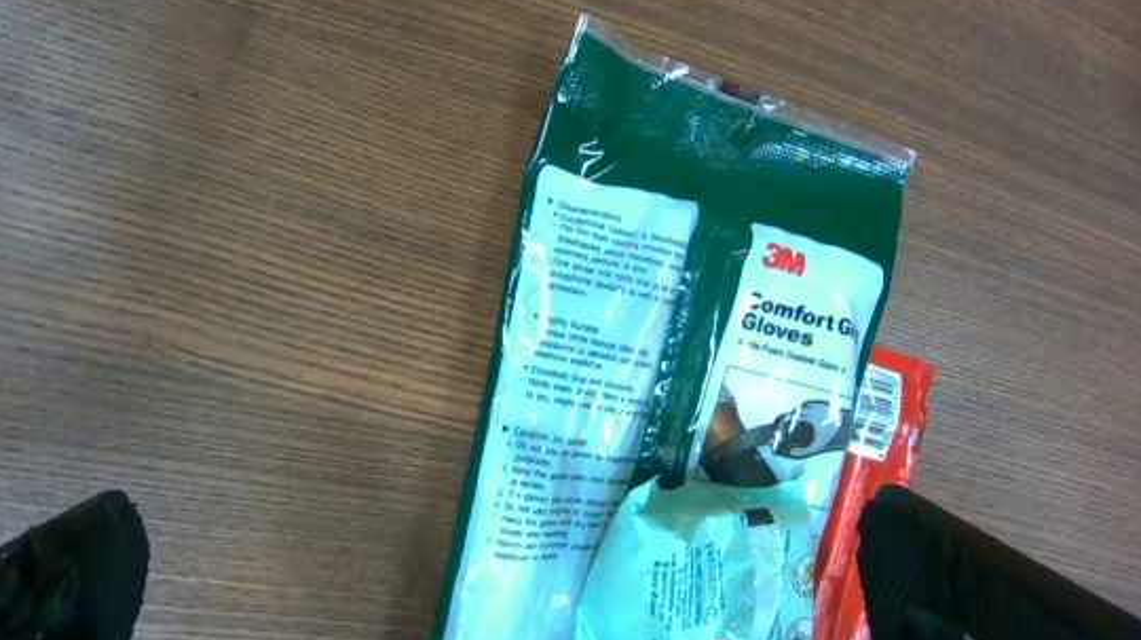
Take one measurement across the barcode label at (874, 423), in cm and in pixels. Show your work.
Physical size: about 3.1 cm
Endpoints: (868, 458), (885, 371)
Size in pixels = sqrt((885 - 868)^2 + (458 - 371)^2) = 89 px
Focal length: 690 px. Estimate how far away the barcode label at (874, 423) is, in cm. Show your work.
Depth = focal length * physical size / size in pixels = 690 * 3.1 / 89 = 24.0 cm
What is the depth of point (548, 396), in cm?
19.8
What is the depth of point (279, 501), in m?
0.20
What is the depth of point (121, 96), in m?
0.18
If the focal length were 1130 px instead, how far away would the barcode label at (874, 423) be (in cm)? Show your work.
Depth = focal length * physical size / size in pixels = 1130 * 3.1 / 89 = 39.4 cm
